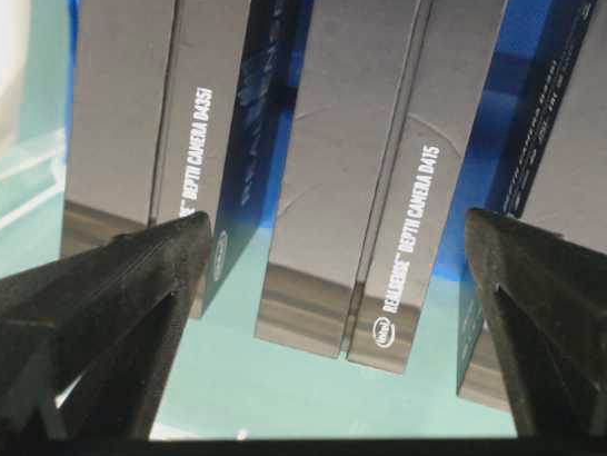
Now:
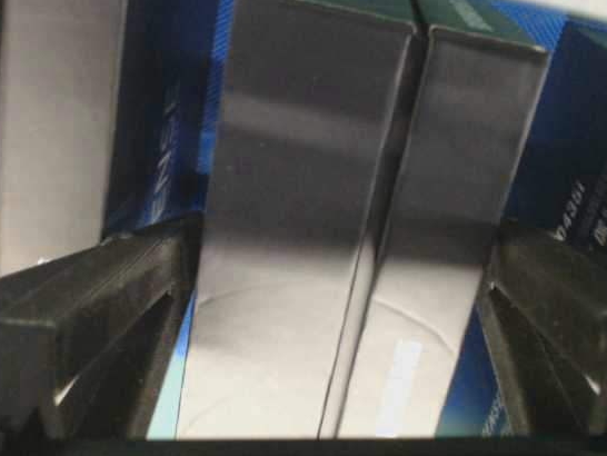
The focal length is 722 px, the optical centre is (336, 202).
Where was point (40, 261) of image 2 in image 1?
[198, 90]
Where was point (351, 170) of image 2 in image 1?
[396, 27]
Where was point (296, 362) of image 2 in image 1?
[356, 161]
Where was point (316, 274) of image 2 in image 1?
[371, 98]
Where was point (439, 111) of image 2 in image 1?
out of view
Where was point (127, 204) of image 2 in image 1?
[250, 64]
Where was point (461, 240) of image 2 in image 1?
[464, 75]
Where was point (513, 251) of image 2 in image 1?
on the gripper
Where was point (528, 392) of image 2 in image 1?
on the gripper
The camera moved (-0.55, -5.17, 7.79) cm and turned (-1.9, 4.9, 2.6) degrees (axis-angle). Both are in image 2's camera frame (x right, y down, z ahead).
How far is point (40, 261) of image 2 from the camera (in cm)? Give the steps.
Same point in image 1: (198, 90)
Lens distortion: small
Without the rotation = (198, 90) rotated by (1.9, -4.9, -2.6) degrees = (126, 71)
Shift in y = 71 - 261 = -190 px
Pixels from centre = 71 - 202 = -131 px
Depth = (focal length × move down - pixels from centre × move ahead) / shift = (722 × (-5.17) - (-131) × 7.79) / (-190) = (-3732.74 - (-1020.49)) / (-190) = -2712.25 / (-190) = 14.3 cm
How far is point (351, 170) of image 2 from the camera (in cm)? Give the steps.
Same point in image 1: (396, 27)
Lens distortion: small
Without the rotation = (396, 27) rotated by (1.9, -4.9, -2.6) degrees = (326, 1)
Shift in y = 1 - 170 = -169 px
Pixels from centre = 1 - 202 = -201 px
Depth = (focal length × move down - pixels from centre × move ahead) / shift = (722 × (-5.17) - (-201) × 7.79) / (-169) = (-3732.74 - (-1565.79)) / (-169) = -2166.95 / (-169) = 12.8 cm
